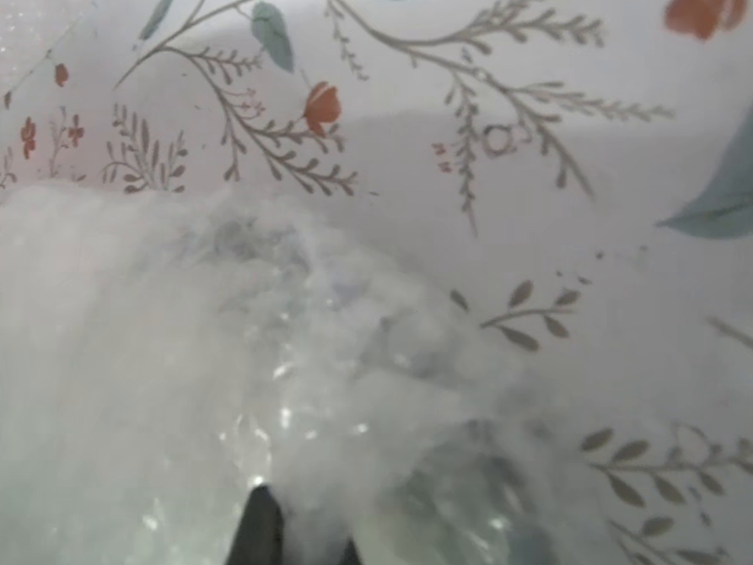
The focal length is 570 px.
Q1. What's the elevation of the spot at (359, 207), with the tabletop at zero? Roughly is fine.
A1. 0 millimeters

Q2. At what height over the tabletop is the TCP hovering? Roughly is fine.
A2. 39 millimeters

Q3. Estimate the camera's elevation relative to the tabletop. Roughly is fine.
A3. 109 millimeters

